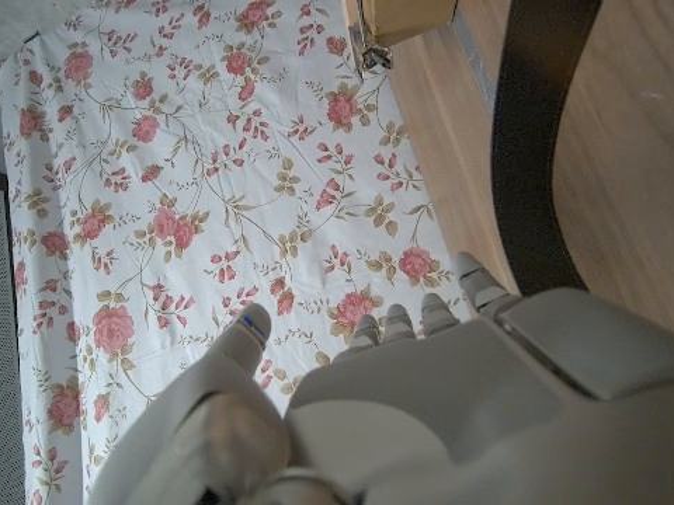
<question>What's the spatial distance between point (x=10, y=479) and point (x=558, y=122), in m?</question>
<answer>1.520 m</answer>
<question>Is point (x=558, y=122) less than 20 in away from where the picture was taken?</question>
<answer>yes</answer>
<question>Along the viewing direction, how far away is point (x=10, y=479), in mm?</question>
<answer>892 mm</answer>
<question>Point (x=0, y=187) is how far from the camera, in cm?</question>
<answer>122.5 cm</answer>
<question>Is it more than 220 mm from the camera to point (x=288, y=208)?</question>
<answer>yes</answer>
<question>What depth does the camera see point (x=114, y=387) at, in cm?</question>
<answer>51.7 cm</answer>
